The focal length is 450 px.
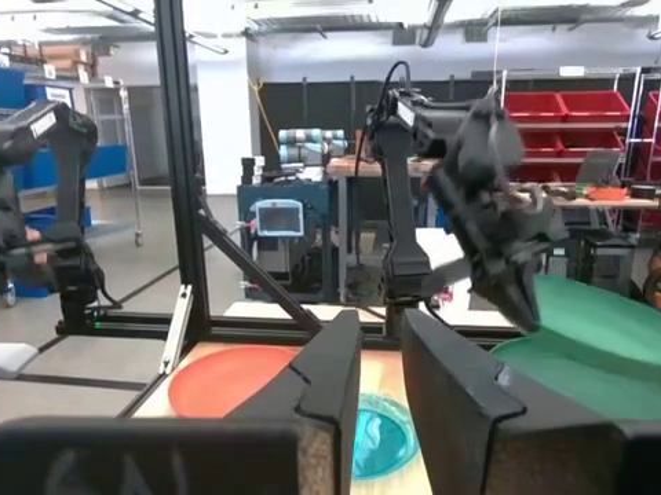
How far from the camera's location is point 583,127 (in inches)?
147.65

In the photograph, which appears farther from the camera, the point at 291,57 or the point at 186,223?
the point at 291,57

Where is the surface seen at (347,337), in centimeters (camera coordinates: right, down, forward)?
(0.3, 1.8, 8.6)

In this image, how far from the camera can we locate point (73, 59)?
4.50 m

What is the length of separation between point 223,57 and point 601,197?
4.09 m

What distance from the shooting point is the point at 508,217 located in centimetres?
46.2

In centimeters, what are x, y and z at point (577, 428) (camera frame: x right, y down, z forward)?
(2.3, 1.7, 4.1)

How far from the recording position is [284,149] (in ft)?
9.49

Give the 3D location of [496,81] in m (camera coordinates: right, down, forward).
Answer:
(1.633, -1.630, 4.342)

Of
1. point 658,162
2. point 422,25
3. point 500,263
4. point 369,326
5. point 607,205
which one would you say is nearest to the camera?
point 500,263

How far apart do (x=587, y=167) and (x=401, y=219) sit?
326.0 cm

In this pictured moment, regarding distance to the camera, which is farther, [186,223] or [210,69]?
[210,69]

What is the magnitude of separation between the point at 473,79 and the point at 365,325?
4549 millimetres

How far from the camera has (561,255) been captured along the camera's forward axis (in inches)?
110.07

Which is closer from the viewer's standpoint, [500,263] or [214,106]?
[500,263]

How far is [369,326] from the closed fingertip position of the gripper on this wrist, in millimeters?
704

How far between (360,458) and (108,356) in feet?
7.94

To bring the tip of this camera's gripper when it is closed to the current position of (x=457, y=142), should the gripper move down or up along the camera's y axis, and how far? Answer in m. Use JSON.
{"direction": "up", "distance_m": 0.128}

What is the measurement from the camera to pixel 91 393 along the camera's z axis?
7.122 feet

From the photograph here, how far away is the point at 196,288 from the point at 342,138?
2.90m

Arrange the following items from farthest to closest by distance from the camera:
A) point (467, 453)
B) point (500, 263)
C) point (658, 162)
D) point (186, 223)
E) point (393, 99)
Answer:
point (658, 162), point (186, 223), point (393, 99), point (500, 263), point (467, 453)

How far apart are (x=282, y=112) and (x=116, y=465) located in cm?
459.6

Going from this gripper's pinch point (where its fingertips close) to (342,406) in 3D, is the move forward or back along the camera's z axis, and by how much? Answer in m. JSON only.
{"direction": "back", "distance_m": 0.047}

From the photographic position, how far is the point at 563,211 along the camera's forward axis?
3099 millimetres

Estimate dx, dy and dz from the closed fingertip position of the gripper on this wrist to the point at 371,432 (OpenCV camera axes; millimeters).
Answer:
(38, 206, 428)

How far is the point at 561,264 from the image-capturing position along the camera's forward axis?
9.197 ft

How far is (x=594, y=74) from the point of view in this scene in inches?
157.76
